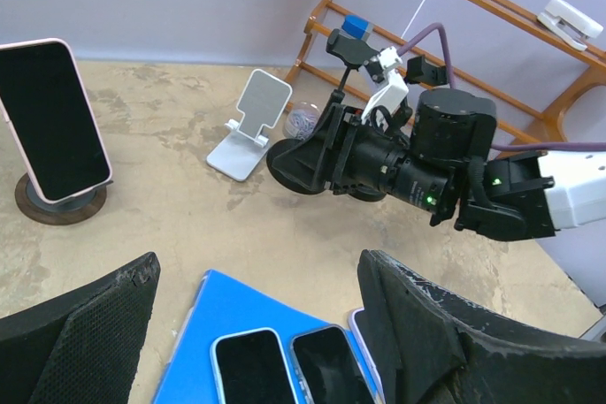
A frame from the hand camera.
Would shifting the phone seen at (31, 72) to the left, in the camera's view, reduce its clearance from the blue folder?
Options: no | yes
no
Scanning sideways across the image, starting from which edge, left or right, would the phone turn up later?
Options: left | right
right
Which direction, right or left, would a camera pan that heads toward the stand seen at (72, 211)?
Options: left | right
left
